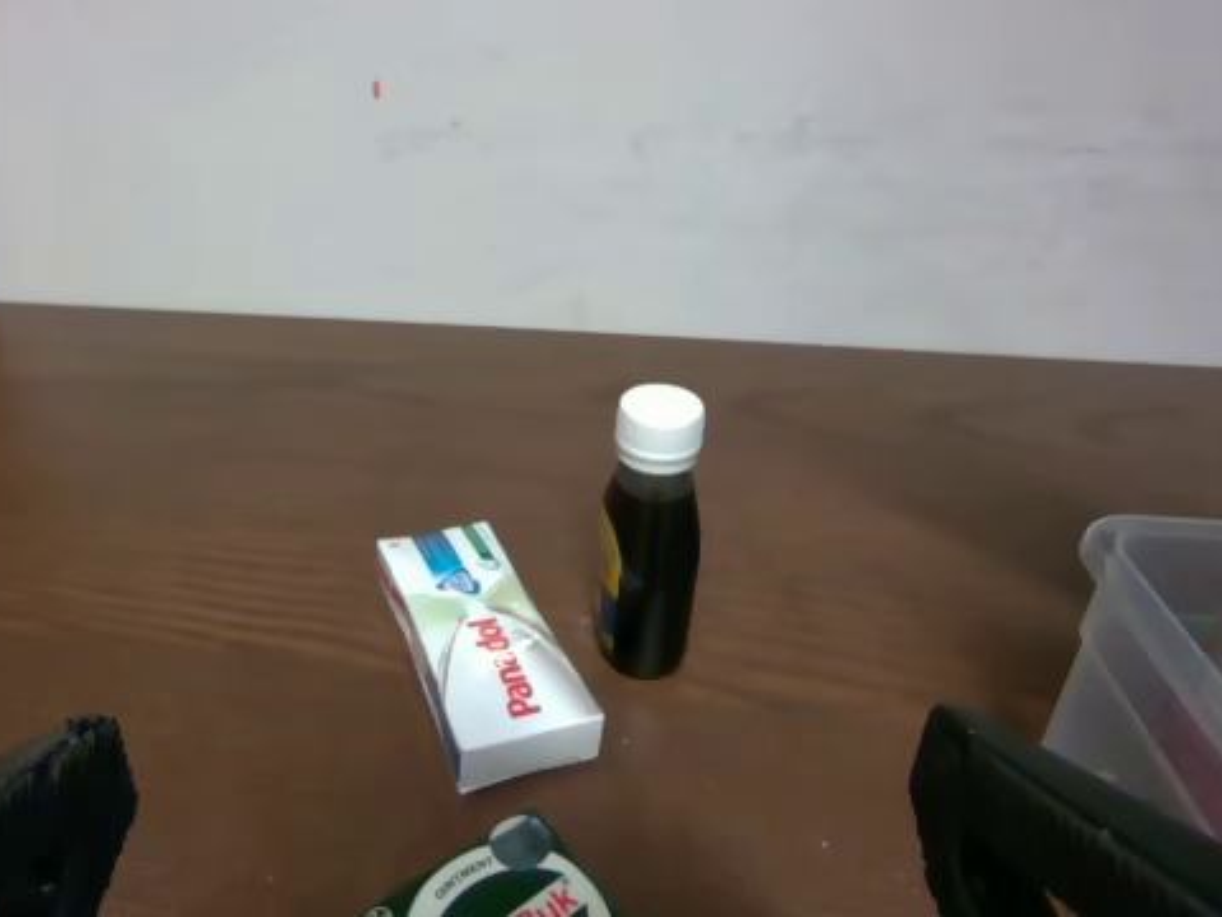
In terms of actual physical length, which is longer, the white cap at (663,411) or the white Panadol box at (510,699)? white Panadol box
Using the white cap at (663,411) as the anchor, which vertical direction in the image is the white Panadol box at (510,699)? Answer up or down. down
